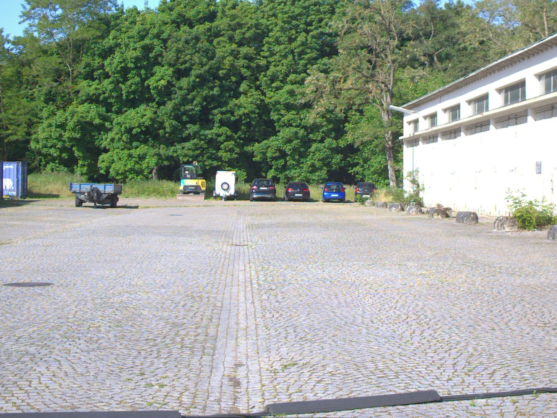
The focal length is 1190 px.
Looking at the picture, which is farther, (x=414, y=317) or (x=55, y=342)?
(x=414, y=317)

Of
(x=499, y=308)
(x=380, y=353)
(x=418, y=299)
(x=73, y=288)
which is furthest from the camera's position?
(x=73, y=288)

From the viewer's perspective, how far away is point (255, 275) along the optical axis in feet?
63.2

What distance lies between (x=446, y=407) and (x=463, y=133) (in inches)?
1864

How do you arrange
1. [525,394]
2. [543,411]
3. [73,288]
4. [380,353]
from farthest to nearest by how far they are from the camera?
[73,288], [380,353], [525,394], [543,411]

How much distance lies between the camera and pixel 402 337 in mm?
11465

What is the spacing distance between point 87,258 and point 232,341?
1165 cm

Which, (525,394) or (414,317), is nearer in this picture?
(525,394)

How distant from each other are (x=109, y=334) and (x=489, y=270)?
9.30 meters

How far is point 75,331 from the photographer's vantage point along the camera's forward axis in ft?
38.6

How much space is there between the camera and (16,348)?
1043 cm

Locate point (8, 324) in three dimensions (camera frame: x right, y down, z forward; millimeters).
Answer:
(-2750, 1168, 12126)

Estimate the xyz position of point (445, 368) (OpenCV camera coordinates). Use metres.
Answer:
(1.34, 1.27, 9.60)

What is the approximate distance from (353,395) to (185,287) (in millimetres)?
8515

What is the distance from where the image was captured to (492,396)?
839 centimetres

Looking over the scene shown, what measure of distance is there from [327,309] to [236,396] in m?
5.72

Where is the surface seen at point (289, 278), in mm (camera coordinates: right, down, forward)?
(168, 1067, 18492)

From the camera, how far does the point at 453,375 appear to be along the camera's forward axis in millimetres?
9222

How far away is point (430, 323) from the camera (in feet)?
41.0

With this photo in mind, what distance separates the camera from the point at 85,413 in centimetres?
787

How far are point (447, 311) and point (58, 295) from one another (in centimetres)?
496

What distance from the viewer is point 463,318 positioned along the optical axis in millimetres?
12842
